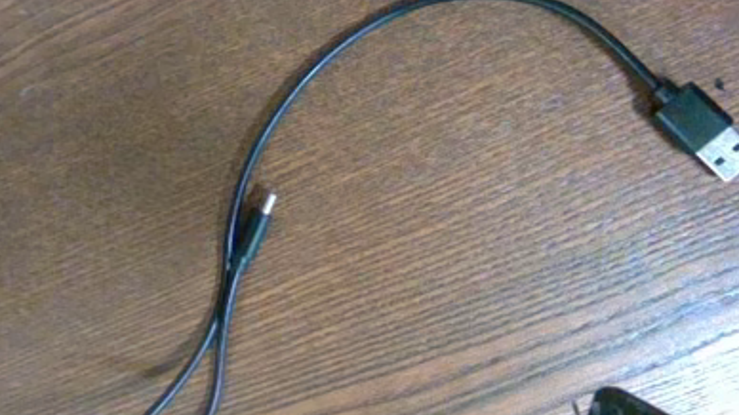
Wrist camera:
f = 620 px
the surface at (80, 356) distance from the surface at (621, 4) - 214 mm
the surface at (621, 4) depth - 201 mm
the surface at (431, 353) depth from viewpoint - 205 mm
the surface at (273, 160) depth - 205 mm
the surface at (200, 358) observed depth - 207 mm
lens-to-surface at (724, 124) distance - 195 mm
depth to the surface at (80, 356) - 209 mm
